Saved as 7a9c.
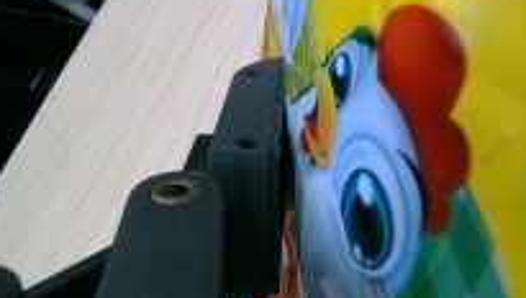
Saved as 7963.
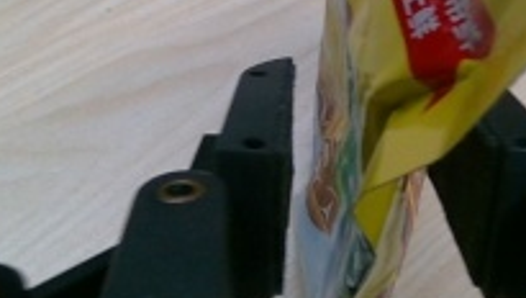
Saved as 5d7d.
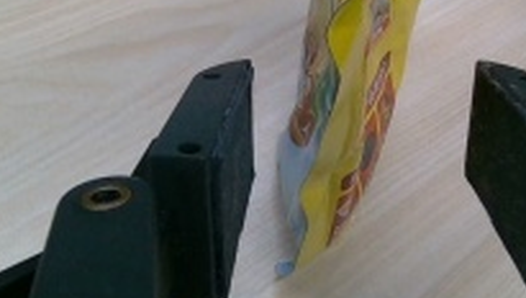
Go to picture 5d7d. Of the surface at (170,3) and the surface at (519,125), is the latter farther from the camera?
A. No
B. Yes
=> A. No
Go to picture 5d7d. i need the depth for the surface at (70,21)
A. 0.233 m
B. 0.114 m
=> A. 0.233 m
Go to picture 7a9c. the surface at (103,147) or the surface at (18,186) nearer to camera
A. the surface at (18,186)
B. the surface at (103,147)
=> B. the surface at (103,147)
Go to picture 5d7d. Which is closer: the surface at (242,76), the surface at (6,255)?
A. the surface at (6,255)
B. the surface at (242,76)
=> B. the surface at (242,76)
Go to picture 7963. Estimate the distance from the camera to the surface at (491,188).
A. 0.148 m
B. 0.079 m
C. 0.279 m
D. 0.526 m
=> B. 0.079 m
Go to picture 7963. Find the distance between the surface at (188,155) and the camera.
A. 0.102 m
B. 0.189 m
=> B. 0.189 m
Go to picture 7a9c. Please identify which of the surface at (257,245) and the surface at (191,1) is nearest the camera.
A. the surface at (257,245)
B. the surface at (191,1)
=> A. the surface at (257,245)
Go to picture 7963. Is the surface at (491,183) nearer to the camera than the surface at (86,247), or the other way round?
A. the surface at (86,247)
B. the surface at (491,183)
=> B. the surface at (491,183)
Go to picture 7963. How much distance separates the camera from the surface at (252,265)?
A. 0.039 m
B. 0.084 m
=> B. 0.084 m
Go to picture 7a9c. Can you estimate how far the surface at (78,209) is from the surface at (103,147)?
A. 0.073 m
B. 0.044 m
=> B. 0.044 m
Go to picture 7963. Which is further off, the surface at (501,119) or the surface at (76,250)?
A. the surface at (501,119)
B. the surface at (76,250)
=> B. the surface at (76,250)
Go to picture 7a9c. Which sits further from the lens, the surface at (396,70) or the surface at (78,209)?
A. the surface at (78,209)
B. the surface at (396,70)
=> A. the surface at (78,209)
